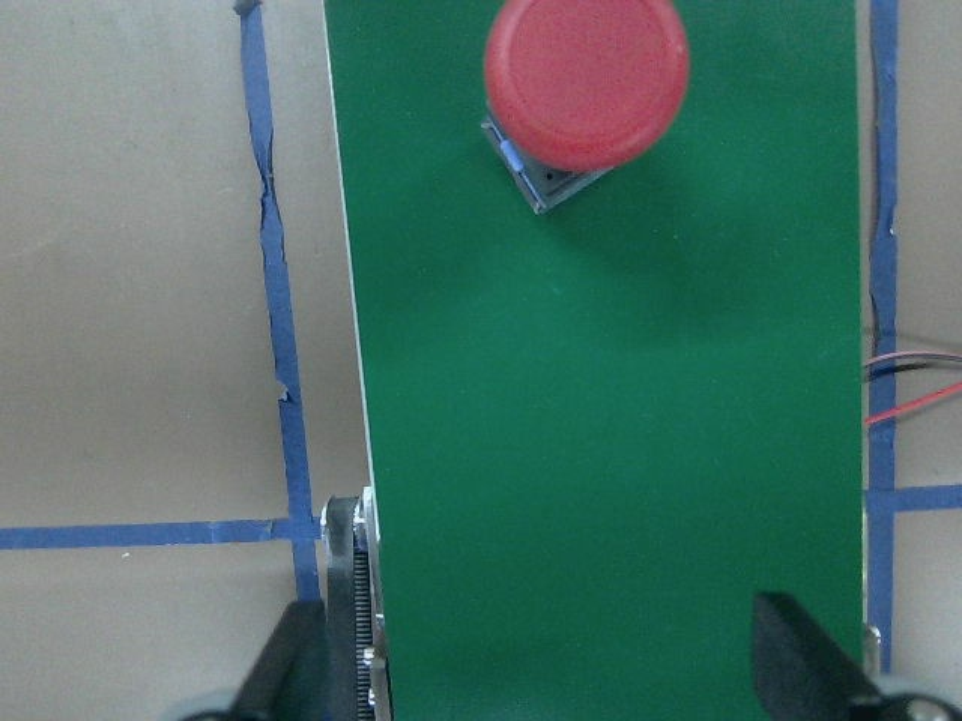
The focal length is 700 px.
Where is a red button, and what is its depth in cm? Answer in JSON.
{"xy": [586, 75], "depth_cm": 14.0}
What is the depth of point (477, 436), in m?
0.214
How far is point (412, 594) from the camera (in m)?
0.222
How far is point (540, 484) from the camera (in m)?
0.215
